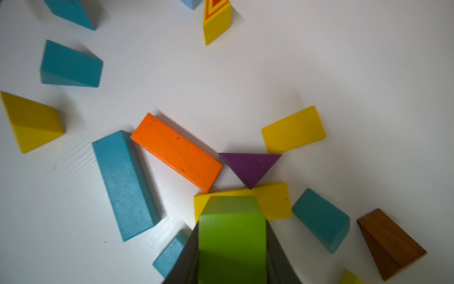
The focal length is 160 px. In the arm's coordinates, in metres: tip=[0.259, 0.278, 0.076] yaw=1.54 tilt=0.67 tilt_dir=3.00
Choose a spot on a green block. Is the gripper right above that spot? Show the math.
Green block: pixel (232, 236)
Spot straight below the gripper: (230, 230)
Offset right in the picture ≈ -0.002 m
Offset up in the picture ≈ 0.004 m
Picture right, in the arm's axes = (cos(yaw), sin(yaw)) = (cos(1.54), sin(1.54)) = (0.031, 1.000)
Picture up, in the arm's axes = (-sin(yaw), cos(yaw)) = (-1.000, 0.031)
Move = offset right × picture right + offset up × picture up = -0.002 × (0.031, 1.000) + 0.004 × (-1.000, 0.031) = (-0.004, -0.002) m
Goal = tip + move = (0.259, 0.278) + (-0.004, -0.002) = (0.255, 0.276) m
Length of the move = √((-0.004)² + (-0.002)²) = 0.004 m
Lined up (within 0.02 m)? 0.004 < 0.02, so yes
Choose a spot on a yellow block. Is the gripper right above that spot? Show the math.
Yellow block: pixel (272, 201)
Spot straight below the gripper: (230, 230)
Offset right in the picture ≈ 0.046 m
Offset up in the picture ≈ 0.006 m
Picture right, in the arm's axes = (cos(yaw), sin(yaw)) = (cos(1.54), sin(1.54)) = (0.031, 1.000)
Picture up, in the arm's axes = (-sin(yaw), cos(yaw)) = (-1.000, 0.031)
Move = offset right × picture right + offset up × picture up = 0.046 × (0.031, 1.000) + 0.006 × (-1.000, 0.031) = (-0.005, 0.046) m
Goal = tip + move = (0.259, 0.278) + (-0.005, 0.046) = (0.254, 0.324) m
Length of the move = √((-0.005)² + 0.046²) = 0.046 m
Lined up (within 0.02 m)? 0.046 ≥ 0.02, so no
